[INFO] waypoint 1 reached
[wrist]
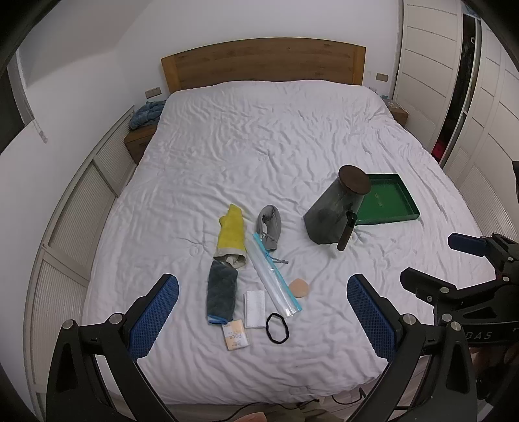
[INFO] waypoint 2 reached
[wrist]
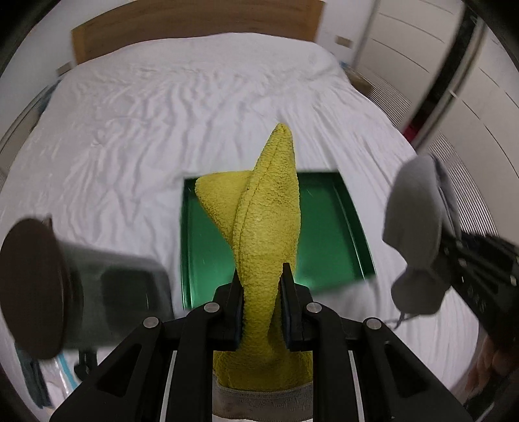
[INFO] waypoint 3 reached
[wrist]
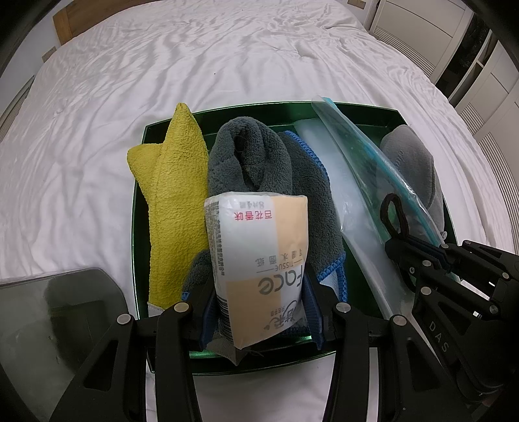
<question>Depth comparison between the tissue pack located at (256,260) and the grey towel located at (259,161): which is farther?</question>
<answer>the grey towel</answer>
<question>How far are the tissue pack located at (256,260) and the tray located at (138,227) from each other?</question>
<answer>approx. 0.100 m</answer>
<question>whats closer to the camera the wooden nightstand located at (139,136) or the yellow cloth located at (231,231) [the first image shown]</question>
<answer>the yellow cloth</answer>
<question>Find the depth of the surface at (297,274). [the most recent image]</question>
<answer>approx. 0.094 m</answer>
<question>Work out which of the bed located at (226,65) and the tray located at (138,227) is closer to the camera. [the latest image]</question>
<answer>the tray</answer>
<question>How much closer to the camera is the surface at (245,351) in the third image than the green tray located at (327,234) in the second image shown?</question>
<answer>0.230 m</answer>
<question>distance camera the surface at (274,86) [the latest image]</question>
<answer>approx. 0.211 m</answer>
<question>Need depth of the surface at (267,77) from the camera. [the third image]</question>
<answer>approx. 0.220 m</answer>
